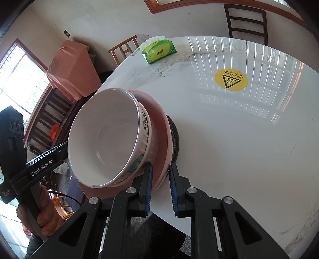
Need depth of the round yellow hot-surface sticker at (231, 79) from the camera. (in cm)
26.6
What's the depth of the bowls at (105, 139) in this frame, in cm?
16.7
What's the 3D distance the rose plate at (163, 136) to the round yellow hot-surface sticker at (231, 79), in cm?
27.9
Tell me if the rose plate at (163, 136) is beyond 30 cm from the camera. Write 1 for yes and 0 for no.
0
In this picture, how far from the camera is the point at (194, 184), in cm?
20.6
